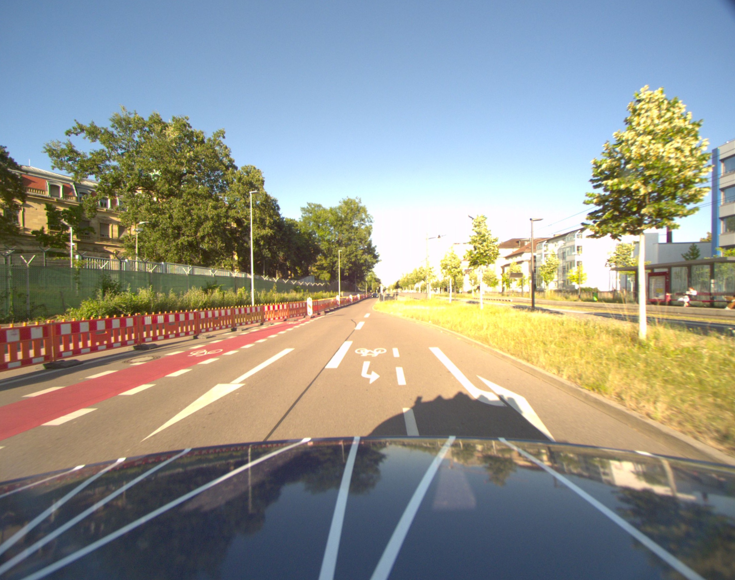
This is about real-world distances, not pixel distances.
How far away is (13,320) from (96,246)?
52150mm

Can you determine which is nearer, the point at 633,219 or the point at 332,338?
the point at 633,219

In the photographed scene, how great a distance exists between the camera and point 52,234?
3505 cm

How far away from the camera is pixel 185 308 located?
1510 cm

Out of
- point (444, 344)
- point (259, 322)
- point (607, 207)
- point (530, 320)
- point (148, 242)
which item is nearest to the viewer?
point (607, 207)

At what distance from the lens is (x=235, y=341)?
34.1ft

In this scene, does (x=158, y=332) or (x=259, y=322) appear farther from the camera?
(x=259, y=322)

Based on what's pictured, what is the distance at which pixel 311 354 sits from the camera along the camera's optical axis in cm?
771

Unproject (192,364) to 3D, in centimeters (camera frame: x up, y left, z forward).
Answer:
(-187, 440, 685)

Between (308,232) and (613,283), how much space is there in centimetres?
5963

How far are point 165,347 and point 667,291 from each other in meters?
29.1

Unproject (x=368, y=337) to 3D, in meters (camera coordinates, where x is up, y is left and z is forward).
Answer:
(-1.71, 0.00, 10.08)

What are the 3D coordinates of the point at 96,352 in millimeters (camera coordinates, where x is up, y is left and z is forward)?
(-1704, 7419, 7381)

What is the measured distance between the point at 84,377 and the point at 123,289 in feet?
30.8

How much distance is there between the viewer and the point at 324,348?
8464mm

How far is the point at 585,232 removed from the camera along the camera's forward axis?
286 inches

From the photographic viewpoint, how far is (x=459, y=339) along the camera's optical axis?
28.7ft

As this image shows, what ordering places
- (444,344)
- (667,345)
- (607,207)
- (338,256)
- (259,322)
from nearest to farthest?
(667,345) < (607,207) < (444,344) < (259,322) < (338,256)

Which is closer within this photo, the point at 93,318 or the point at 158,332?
the point at 93,318

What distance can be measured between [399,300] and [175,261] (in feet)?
75.3

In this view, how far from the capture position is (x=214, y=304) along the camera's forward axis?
16.3 meters

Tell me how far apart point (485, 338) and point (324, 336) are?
5.71m

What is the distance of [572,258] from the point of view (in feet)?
190
